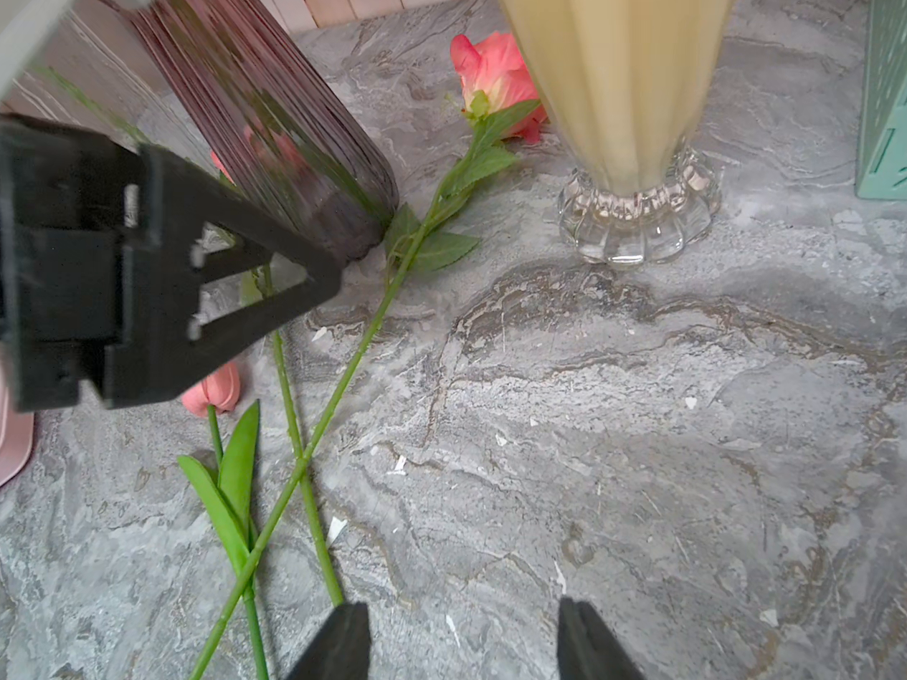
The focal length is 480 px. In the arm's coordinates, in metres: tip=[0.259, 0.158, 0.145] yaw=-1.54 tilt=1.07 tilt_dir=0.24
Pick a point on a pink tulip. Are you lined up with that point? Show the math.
Pink tulip: pixel (214, 395)
Going straight down, the gripper lands at: (583, 655)
Gap right in the picture ≈ -0.224 m
Gap up in the picture ≈ 0.140 m
Picture right, in the arm's axes = (cos(yaw), sin(yaw)) = (cos(-1.54), sin(-1.54)) = (0.031, -1.000)
Picture up, in the arm's axes = (-sin(yaw), cos(yaw)) = (1.000, 0.031)
Move = gap right * picture right + gap up * picture up = -0.224 * (0.031, -1.000) + 0.140 * (1.000, 0.031) = (0.133, 0.228) m
New position = tip + move = (0.259, 0.158) + (0.133, 0.228) = (0.392, 0.386) m
Distance to move = sqrt(0.133^2 + 0.228^2) = 0.264 m
Lined up (within 0.02 m)? 0.264 >= 0.02, so no
